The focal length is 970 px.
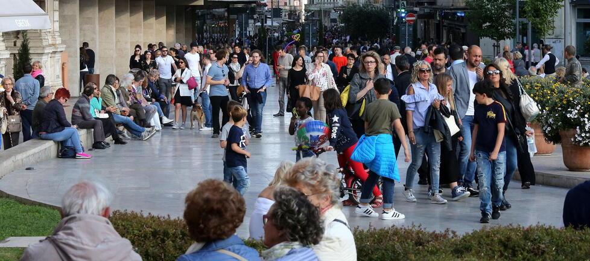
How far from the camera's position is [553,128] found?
480 inches

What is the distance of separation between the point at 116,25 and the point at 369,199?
93.5ft

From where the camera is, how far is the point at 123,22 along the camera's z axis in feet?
122

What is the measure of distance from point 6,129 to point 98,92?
6.97ft

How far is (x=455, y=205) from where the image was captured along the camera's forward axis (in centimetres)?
1098

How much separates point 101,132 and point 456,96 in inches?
273

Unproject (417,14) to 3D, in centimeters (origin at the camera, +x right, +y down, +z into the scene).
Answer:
(974, -926, 7738)

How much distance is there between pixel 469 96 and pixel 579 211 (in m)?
5.73

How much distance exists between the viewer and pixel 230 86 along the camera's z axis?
65.0 feet

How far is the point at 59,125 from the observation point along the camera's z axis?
572 inches

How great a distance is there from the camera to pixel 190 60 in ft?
74.5

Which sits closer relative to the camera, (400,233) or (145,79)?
(400,233)

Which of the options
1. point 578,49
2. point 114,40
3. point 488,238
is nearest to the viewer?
point 488,238

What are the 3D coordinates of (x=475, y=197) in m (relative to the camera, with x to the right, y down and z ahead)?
(2.13, 0.80, 11.48)

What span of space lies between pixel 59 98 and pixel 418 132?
6143 mm

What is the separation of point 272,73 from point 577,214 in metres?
37.6

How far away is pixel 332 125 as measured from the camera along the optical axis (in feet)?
35.5

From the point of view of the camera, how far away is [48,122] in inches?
569

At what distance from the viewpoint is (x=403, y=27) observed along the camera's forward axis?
40719 mm

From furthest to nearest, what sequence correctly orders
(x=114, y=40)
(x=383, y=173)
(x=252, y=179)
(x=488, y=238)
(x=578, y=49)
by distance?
(x=578, y=49), (x=114, y=40), (x=252, y=179), (x=383, y=173), (x=488, y=238)

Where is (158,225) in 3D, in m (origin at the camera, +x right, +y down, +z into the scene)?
(-1.00, 0.69, 7.12)

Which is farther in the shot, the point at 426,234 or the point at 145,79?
the point at 145,79

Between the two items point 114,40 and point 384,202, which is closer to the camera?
point 384,202
